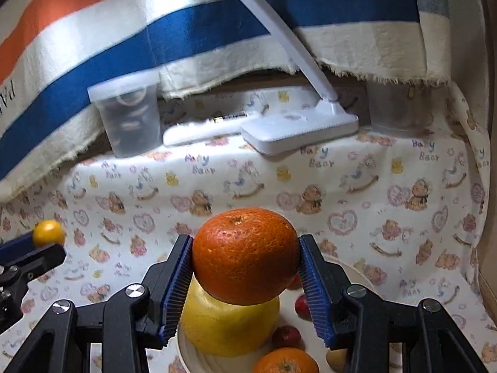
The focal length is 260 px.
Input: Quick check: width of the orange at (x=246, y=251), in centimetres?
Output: ~4.6 centimetres
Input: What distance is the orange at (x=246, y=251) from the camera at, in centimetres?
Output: ~9.9 centimetres
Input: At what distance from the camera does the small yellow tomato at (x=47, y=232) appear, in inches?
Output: ~6.2 inches
